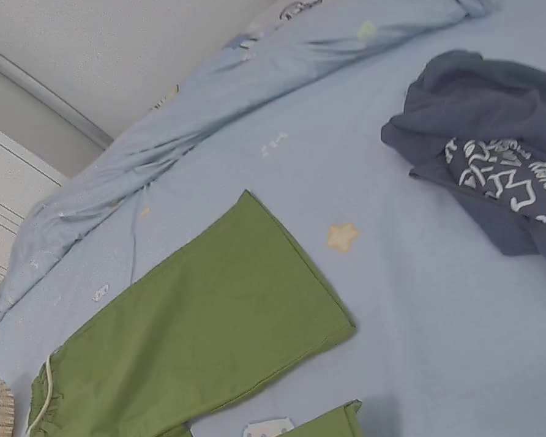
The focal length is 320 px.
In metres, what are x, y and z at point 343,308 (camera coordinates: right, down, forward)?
(0.063, 0.074, 0.278)

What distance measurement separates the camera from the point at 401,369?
22.2 centimetres

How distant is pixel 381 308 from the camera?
10.34 inches

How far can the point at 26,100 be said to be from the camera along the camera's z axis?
1.239 meters

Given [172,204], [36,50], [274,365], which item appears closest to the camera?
[274,365]

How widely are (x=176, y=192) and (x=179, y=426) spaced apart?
0.435m

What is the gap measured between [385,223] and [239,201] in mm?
211

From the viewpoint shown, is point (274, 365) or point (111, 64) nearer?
point (274, 365)

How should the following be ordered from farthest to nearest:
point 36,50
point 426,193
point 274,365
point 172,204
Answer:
point 36,50
point 172,204
point 426,193
point 274,365

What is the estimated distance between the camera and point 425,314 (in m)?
0.241

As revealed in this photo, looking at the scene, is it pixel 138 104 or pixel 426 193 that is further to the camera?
pixel 138 104

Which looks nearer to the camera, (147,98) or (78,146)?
(78,146)

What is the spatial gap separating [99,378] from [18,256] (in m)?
0.960

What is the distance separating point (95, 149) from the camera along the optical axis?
151.3 centimetres

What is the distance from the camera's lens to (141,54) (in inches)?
57.26

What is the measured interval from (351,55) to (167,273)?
17.75 inches

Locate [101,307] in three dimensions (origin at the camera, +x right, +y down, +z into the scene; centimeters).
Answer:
(-30.0, 15.1, 49.0)

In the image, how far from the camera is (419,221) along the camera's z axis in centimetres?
29.4

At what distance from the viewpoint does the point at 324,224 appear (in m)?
0.354

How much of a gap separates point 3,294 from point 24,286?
16.9 cm

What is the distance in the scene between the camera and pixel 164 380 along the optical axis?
0.305m

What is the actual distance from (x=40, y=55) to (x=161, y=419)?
1.753 metres

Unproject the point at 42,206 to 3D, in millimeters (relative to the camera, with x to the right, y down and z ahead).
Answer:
(-890, -98, 1052)
